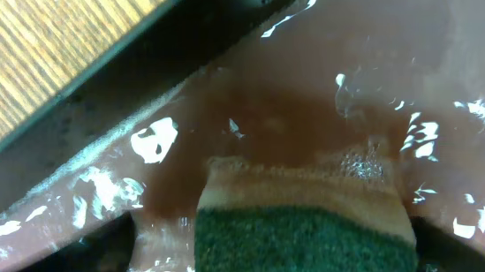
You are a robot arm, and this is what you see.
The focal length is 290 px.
Query: What's the vertical misalignment between the gripper heading and the maroon tray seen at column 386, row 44, seen in the wrist cam? Round it.
Result: It's 6 cm up.
Query: The sponge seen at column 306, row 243: nearer than 2 cm to the end effector's fingertips? Answer yes or no.
Result: No.
Query: The gripper must shift which way to line up with the maroon tray, left or right?
Result: The maroon tray? right.
Query: What's the camera's distance to the maroon tray? Round it.
Result: I'd say 8 cm.
